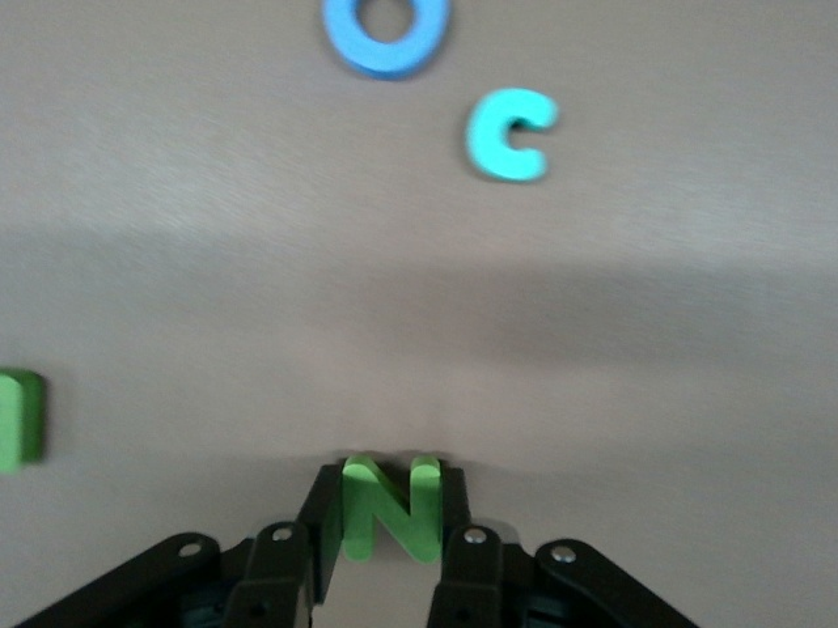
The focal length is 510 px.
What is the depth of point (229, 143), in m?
0.150
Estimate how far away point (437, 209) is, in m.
0.152
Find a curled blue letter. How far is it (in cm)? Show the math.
Location: (504, 107)
Edges: (500, 178), (520, 89)
Size in the image = √((520 − 500)² + (178 − 89)²) = 91 px
Physical size ≈ 2.5 cm
Distance = focal length × physical size ÷ size in the image = 510 × 2.5 ÷ 91 = 14.0 cm
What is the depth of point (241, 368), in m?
0.159
